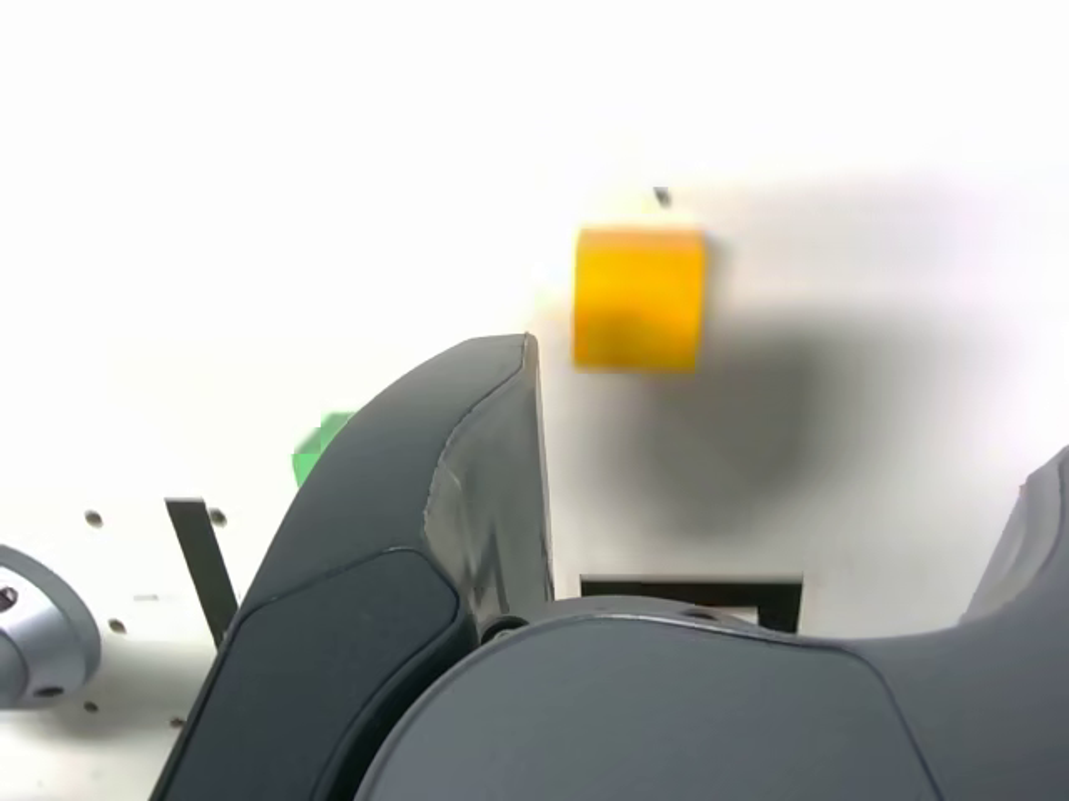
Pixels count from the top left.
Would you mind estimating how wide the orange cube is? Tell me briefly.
3.9 centimetres or so.
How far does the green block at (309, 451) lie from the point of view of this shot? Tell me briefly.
It's about 24.0 centimetres away.
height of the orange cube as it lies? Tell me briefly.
I'd say 4.1 centimetres.
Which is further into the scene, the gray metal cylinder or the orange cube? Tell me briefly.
The gray metal cylinder is the more distant one.
